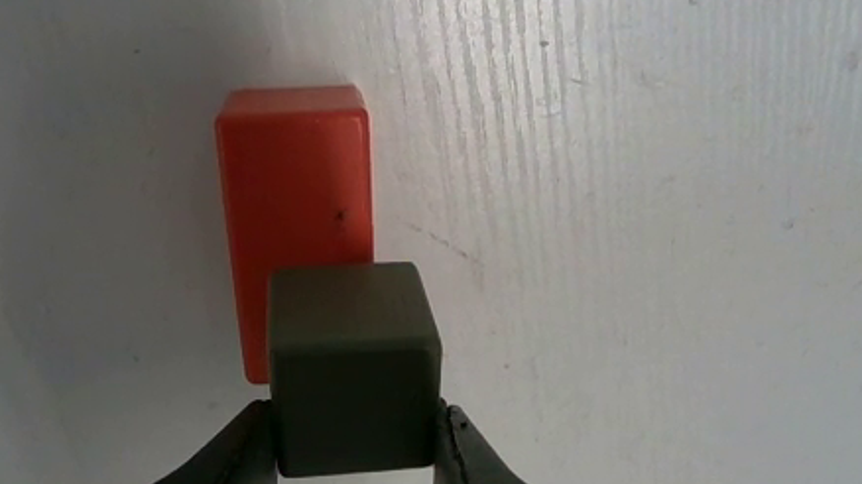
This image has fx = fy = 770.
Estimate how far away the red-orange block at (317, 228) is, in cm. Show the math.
True size ~ 2.9 cm
Edge pixels: (230, 239), (370, 223)
Size in the image = sqrt((370 - 230)**2 + (239 - 223)**2) = 141 px
Distance from the camera = focal length * true size / size in the image = 770 * 2.9 / 141 = 15.8 cm
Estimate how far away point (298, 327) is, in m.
0.132
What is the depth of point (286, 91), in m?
0.169
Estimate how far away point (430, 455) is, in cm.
14.3
